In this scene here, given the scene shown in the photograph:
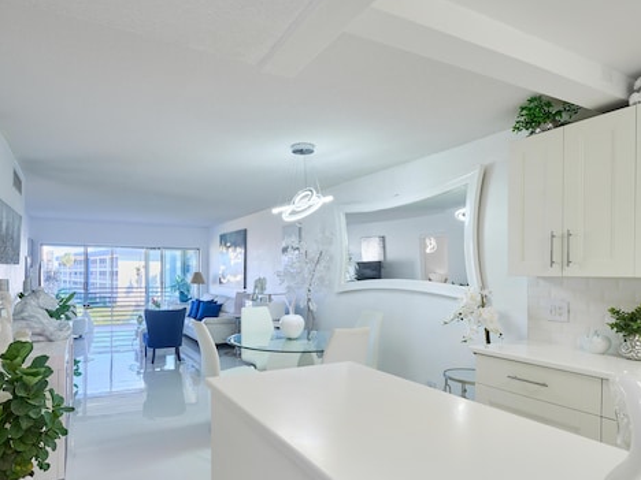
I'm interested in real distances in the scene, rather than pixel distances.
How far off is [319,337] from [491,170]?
7.17 ft

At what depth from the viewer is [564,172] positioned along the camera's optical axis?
104 inches

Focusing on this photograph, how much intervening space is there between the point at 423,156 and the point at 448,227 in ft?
2.51

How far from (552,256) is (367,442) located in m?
1.99

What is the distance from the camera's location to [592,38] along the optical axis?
7.01 feet

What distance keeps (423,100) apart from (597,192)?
1.16m

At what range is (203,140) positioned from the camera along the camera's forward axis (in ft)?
12.6

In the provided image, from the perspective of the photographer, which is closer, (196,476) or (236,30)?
(236,30)

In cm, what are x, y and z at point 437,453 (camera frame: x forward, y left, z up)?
(111, -30, -55)

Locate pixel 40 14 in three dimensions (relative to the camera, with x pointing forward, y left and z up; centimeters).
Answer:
(204, 118, 95)

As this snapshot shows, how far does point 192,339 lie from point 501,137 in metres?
7.11

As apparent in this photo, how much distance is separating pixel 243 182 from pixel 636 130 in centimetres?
408

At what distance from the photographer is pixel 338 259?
213 inches

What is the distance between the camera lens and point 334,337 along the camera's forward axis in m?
3.39

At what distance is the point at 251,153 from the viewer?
422cm

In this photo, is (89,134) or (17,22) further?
(89,134)

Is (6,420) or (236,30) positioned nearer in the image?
(236,30)

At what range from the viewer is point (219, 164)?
464cm

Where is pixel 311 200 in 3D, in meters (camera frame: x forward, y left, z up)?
(3.93, 0.07, 0.33)

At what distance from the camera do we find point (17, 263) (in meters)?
4.69

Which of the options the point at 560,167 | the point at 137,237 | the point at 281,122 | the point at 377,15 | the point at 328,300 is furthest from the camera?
the point at 137,237

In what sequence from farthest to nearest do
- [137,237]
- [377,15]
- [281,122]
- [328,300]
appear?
[137,237], [328,300], [281,122], [377,15]

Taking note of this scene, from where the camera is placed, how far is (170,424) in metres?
3.91
